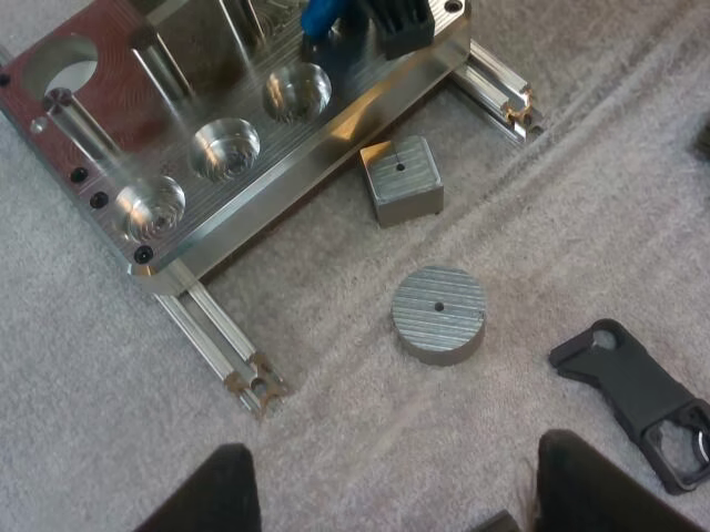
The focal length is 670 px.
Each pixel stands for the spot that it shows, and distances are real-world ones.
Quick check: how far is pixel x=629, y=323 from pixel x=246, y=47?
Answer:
Approximately 0.270 meters.
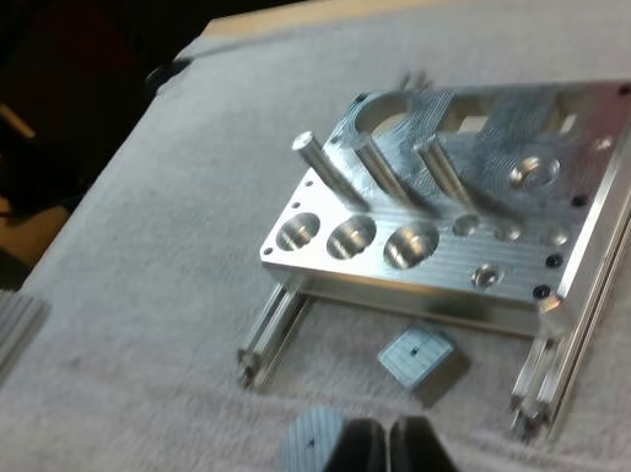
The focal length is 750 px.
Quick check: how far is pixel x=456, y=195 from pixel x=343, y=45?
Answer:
Approximately 0.372 meters.
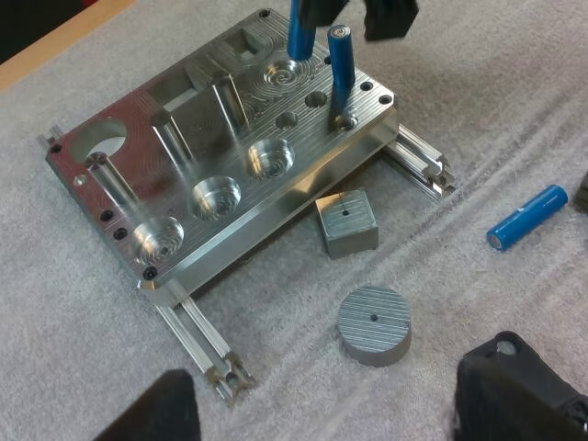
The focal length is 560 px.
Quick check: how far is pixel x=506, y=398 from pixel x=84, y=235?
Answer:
Approximately 0.470 meters.
